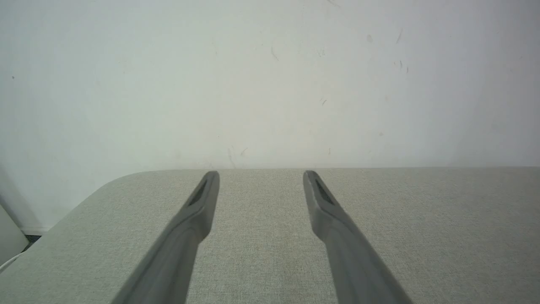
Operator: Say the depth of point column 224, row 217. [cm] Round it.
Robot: 30 centimeters
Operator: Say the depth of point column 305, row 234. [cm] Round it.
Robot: 26 centimeters
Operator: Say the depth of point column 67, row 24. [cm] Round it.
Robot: 38 centimeters
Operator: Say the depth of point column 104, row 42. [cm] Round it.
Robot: 40 centimeters
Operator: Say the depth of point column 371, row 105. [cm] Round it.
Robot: 47 centimeters
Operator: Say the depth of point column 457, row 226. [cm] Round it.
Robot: 25 centimeters
